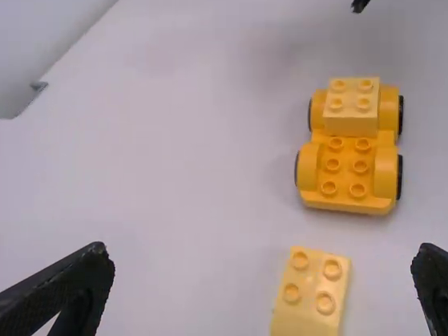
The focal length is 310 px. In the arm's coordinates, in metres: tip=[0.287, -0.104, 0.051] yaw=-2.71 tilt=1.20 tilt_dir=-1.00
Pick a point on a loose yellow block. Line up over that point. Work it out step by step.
Loose yellow block: at (309, 292)
Going straight down, the gripper lands at: (312, 315)
Error right in the picture ≈ 0.001 m
Error up in the picture ≈ 0.011 m
Picture right, in the arm's axes = (cos(yaw), sin(yaw)) = (cos(-2.71), sin(-2.71)) = (-0.908, -0.418)
Picture up, in the arm's axes = (-sin(yaw), cos(yaw)) = (0.418, -0.908)
Move = error right * picture right + error up * picture up = 0.001 * (-0.908, -0.418) + 0.011 * (0.418, -0.908) = (0.004, -0.010) m
New position = tip + move = (0.287, -0.104) + (0.004, -0.010) = (0.291, -0.114) m
Length of the move = sqrt(0.004^2 + (-0.010)^2) = 0.011 m
Lined up before the move (within 0.02 m)? 0.011 < 0.02, so yes
